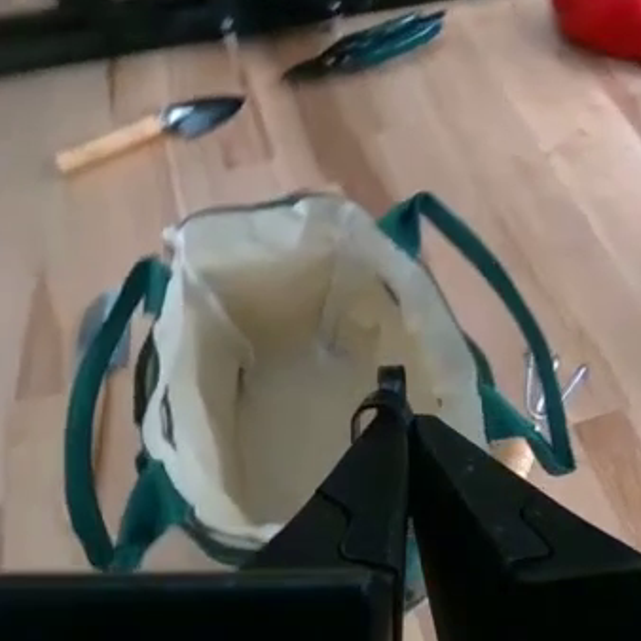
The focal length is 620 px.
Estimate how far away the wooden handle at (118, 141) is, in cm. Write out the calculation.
Real span ≈ 9.6 cm
Edge pixels: (57, 166), (163, 123)
Span in pixels = √((163 − 57)² + (166 − 123)²) = 114 px
Distance = focal length × real span / span in pixels = 620 × 9.6 / 114 = 52.2 cm
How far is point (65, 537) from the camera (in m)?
0.363
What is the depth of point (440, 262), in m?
0.467
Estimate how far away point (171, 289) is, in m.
0.278
